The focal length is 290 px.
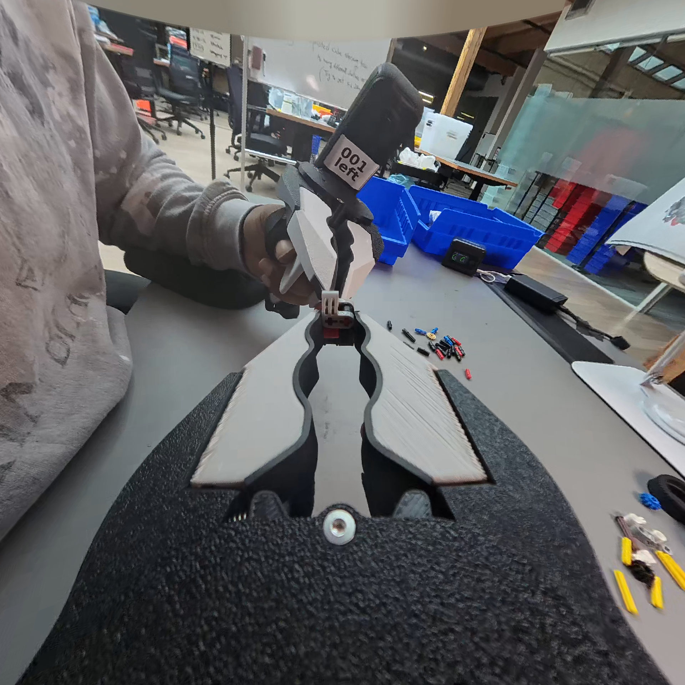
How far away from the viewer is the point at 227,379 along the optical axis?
9.1 cm

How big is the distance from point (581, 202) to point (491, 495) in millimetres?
5778

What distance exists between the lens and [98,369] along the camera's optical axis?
20.0 centimetres

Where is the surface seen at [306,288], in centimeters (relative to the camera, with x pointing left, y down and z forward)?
(3.1, -4.6, 24.7)

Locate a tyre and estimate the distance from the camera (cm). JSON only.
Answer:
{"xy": [667, 493], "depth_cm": 25.8}

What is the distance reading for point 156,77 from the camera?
3.793 metres

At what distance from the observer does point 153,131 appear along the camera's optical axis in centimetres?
391.6

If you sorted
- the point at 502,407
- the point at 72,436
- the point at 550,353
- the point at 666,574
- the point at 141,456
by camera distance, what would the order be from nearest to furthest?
the point at 72,436 < the point at 141,456 < the point at 666,574 < the point at 502,407 < the point at 550,353

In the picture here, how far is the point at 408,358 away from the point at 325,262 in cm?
8.4

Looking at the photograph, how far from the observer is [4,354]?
0.476ft

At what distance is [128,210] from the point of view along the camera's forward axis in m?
0.293

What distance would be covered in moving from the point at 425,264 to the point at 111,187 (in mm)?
524

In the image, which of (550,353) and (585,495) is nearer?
(585,495)

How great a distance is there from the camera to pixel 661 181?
3.236 m

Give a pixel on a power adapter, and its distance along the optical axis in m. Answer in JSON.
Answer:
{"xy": [535, 293], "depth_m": 0.573}

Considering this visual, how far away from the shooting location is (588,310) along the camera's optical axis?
2.793m

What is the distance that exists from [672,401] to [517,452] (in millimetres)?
538

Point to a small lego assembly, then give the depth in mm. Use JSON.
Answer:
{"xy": [334, 315], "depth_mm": 133}

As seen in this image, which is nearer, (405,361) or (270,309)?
(405,361)

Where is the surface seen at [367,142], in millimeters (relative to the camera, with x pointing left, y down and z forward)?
(-19, -157, 225)
